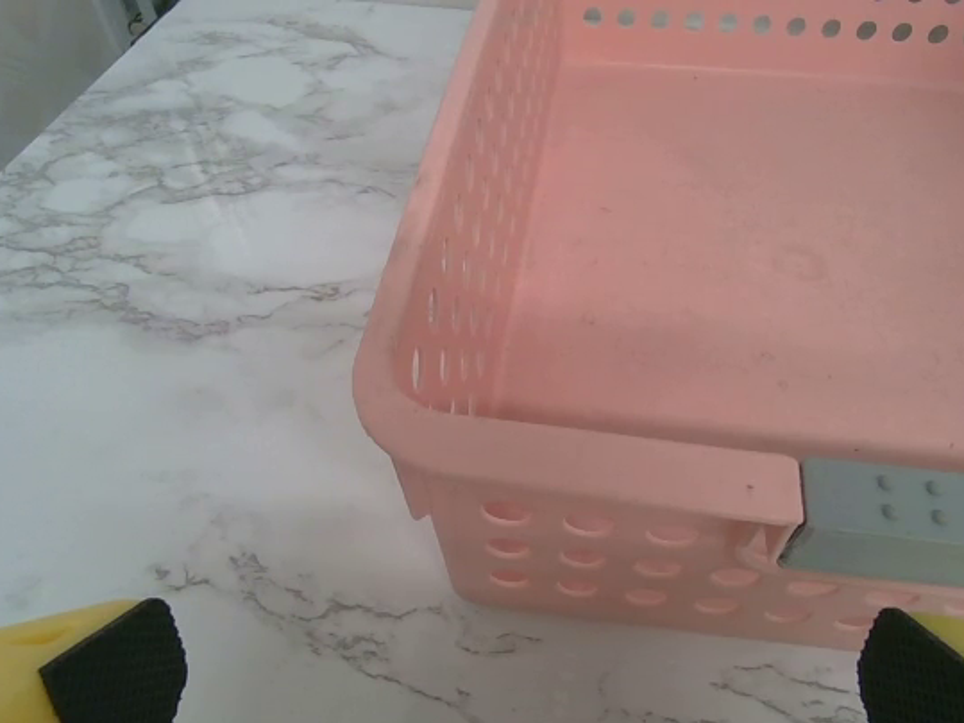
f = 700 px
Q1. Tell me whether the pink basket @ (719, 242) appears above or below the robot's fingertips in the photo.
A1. above

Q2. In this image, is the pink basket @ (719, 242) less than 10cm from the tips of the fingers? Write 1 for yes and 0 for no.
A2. 0

